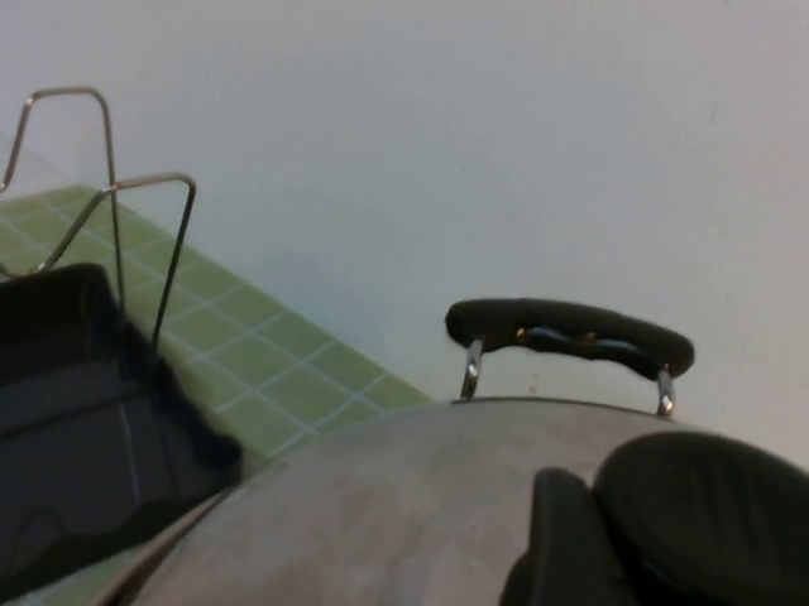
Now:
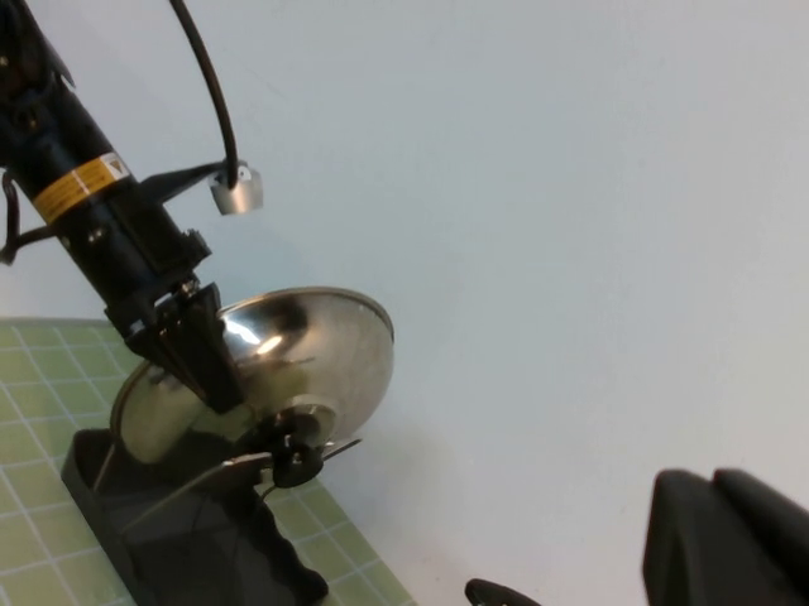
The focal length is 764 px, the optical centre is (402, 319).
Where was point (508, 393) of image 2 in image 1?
[447, 37]
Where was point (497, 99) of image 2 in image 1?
out of view
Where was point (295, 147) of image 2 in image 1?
out of view
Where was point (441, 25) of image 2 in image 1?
out of view
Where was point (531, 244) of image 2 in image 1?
out of view
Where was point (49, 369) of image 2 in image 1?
out of view
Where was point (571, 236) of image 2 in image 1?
out of view
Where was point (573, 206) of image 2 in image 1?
out of view
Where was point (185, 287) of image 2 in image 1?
moved
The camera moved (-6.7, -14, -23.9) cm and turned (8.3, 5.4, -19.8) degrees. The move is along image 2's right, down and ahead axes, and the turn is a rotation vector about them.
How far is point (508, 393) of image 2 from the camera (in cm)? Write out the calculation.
Same point in image 1: (447, 37)
Lens distortion: small
With the camera's turn undone = (447, 37) rotated by (-8.3, -5.4, 19.8) degrees = (446, 175)
Parallax in y = 175 − 393 = -218 px
Pixels from centre = 175 − 319 = -144 px
Depth = (focal length × move down − pixels from centre × move ahead) ÷ parallax = (764 × (-14) − (-144) × (-23.9)) ÷ (-218) = (-10696 − 3441.6) ÷ (-218) = -14137.6 ÷ (-218) = 64.9 cm
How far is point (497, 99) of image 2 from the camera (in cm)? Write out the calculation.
Same point in image 1: out of view, so can't triangulate
Depth by eye ≈ 64.3 cm
